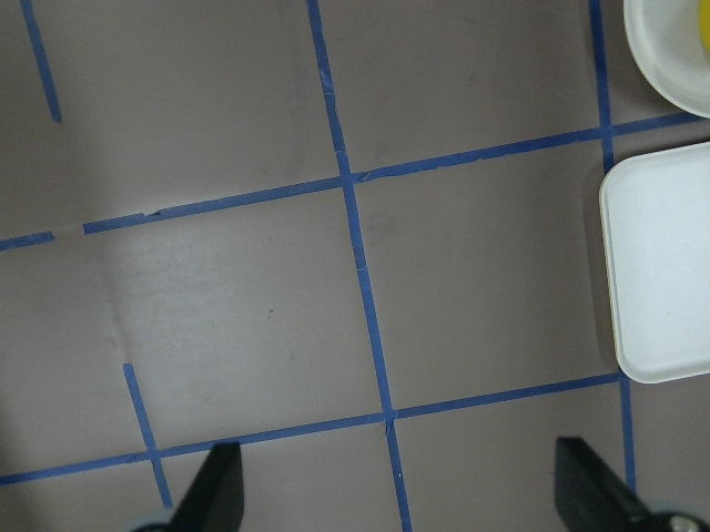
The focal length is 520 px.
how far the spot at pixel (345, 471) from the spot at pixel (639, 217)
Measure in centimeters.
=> 38.0 cm
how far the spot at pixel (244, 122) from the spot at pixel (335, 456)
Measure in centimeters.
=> 34.1 cm
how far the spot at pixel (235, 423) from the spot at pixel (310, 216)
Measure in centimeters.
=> 22.6 cm
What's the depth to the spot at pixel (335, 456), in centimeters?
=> 53.1 cm
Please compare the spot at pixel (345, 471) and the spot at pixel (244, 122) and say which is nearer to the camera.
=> the spot at pixel (244, 122)
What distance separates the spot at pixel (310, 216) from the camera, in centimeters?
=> 47.9 cm
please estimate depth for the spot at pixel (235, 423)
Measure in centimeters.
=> 52.4 cm
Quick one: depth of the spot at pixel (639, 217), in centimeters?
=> 47.5 cm
